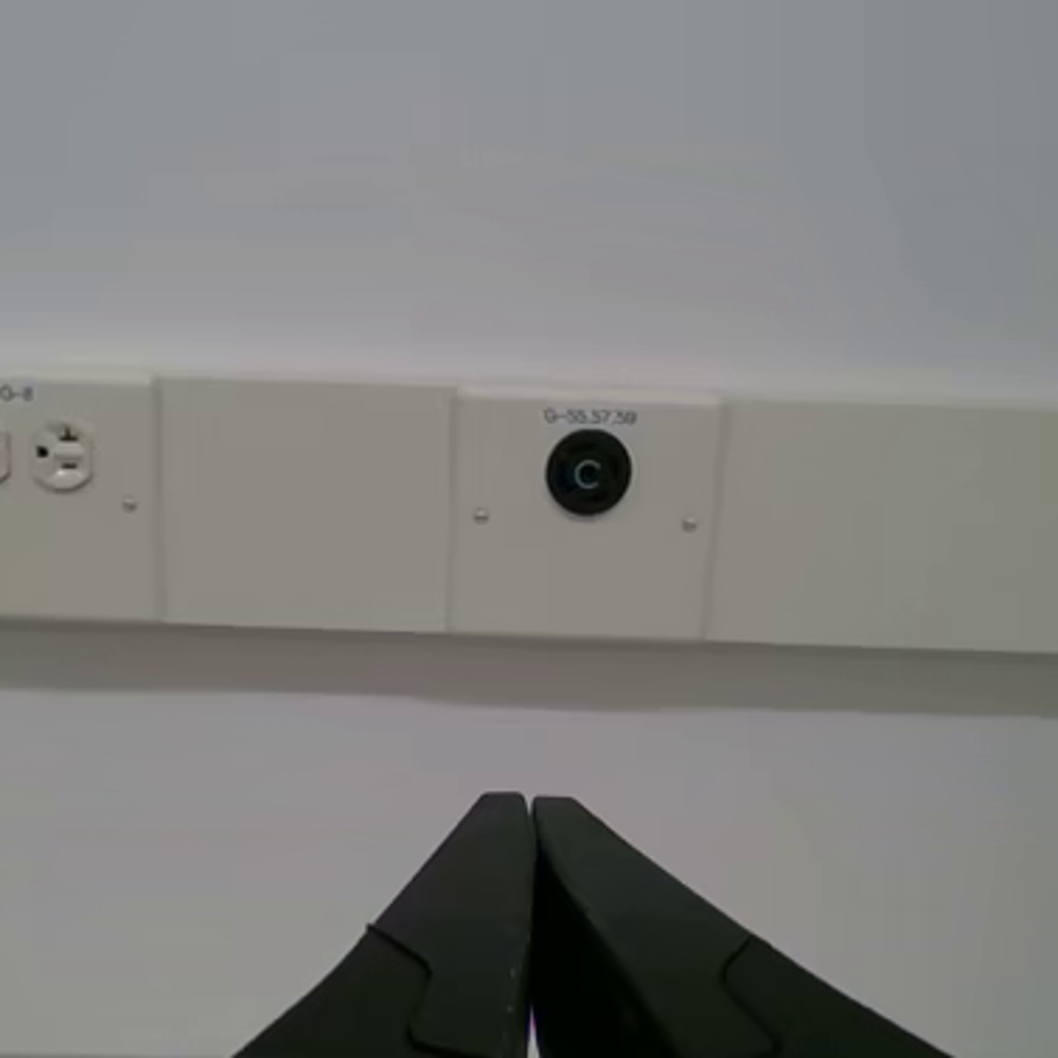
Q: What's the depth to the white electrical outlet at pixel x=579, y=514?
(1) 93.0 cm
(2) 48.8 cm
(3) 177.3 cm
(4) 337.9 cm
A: 2
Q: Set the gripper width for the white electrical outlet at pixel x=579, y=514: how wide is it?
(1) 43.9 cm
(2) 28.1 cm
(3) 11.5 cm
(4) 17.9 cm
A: 3
